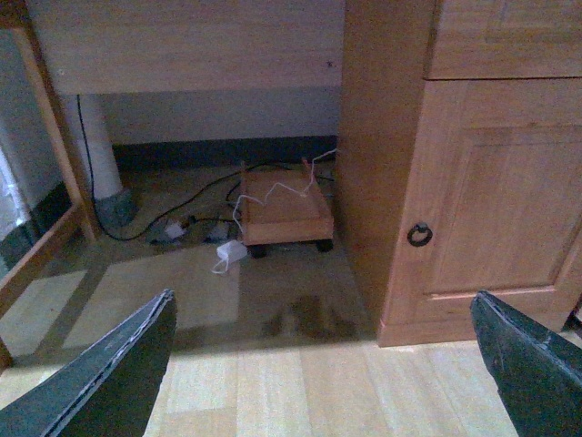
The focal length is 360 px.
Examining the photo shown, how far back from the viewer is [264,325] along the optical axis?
2.679 ft

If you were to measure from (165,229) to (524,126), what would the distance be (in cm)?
98.2

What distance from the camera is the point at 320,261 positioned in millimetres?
1004

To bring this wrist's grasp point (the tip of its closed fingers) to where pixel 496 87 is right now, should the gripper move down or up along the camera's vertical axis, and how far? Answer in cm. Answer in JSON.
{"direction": "up", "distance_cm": 20.4}

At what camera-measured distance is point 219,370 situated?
0.715m

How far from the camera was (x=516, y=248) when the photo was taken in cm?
62.2

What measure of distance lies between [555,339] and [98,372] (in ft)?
0.310

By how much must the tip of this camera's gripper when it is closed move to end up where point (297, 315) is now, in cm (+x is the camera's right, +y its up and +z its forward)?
(0.8, -19.1, 73.8)

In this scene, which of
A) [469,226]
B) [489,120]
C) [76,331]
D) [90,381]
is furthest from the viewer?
[76,331]

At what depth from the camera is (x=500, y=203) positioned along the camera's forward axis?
575mm

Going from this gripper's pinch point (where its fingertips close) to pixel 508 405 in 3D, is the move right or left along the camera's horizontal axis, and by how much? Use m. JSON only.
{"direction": "right", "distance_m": 0.044}

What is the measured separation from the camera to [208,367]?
72.0cm

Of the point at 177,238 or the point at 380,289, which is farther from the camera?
the point at 177,238

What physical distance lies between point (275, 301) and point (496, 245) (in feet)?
1.618

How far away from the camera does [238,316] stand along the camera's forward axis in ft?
2.766

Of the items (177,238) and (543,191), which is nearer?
(543,191)

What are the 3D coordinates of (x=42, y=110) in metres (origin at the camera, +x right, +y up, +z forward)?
(-0.596, 0.269, 0.859)

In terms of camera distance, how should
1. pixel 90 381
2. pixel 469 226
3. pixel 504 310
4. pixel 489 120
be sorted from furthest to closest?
pixel 469 226 → pixel 489 120 → pixel 504 310 → pixel 90 381

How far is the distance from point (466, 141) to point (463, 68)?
0.103 m

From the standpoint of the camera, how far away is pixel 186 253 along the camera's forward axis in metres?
1.046

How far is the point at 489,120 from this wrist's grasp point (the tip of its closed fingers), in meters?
0.514

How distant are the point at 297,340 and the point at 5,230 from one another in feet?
2.434

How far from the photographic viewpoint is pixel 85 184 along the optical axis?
40.41 inches

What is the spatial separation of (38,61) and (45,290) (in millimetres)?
553

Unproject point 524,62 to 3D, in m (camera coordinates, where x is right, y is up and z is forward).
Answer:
(0.306, 0.211, 0.470)

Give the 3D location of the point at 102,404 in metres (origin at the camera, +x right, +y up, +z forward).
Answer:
(-0.036, -0.034, 0.068)
